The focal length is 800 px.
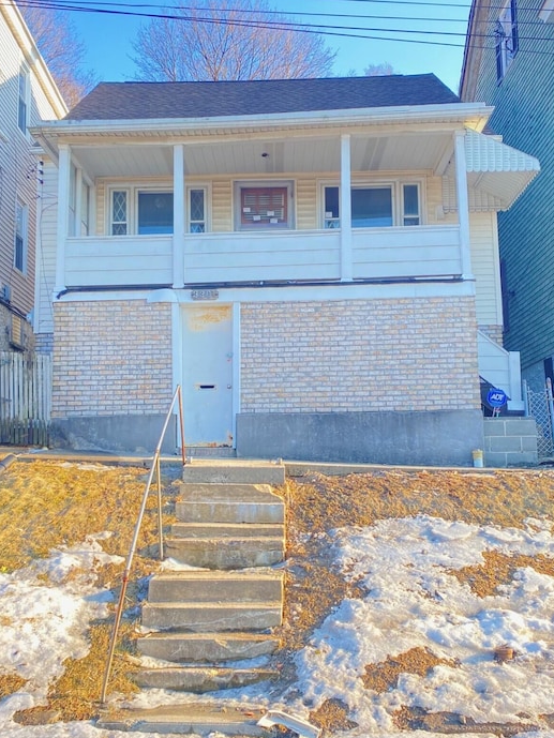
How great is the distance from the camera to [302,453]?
11270 millimetres

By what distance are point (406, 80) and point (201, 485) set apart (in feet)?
30.6

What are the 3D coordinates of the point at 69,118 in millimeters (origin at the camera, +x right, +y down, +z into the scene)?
(-3254, -3924, 12495)

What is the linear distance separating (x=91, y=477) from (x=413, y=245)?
5972mm

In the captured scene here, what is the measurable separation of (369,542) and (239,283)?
18.0ft

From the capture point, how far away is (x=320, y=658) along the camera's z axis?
590 centimetres

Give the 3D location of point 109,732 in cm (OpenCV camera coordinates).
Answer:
(-108, 236, 513)

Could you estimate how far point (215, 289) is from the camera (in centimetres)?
1194

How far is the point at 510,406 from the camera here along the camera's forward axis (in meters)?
12.5

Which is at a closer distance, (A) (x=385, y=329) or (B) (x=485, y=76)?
(A) (x=385, y=329)

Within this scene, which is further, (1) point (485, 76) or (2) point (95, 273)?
(1) point (485, 76)

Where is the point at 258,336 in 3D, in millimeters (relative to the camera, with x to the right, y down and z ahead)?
(-270, -474, 11779)

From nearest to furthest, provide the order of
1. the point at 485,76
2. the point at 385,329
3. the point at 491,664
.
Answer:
1. the point at 491,664
2. the point at 385,329
3. the point at 485,76

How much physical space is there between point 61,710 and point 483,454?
7.33 m

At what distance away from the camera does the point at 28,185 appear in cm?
1899

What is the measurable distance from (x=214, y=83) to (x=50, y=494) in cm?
985

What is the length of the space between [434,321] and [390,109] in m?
3.21

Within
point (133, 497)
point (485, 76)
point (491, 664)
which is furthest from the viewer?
point (485, 76)

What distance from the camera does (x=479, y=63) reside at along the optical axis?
68.3ft

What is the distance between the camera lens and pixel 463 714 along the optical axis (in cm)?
527

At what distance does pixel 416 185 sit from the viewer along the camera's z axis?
45.6 feet

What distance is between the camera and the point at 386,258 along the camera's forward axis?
39.3 feet

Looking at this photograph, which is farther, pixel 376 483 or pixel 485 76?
pixel 485 76
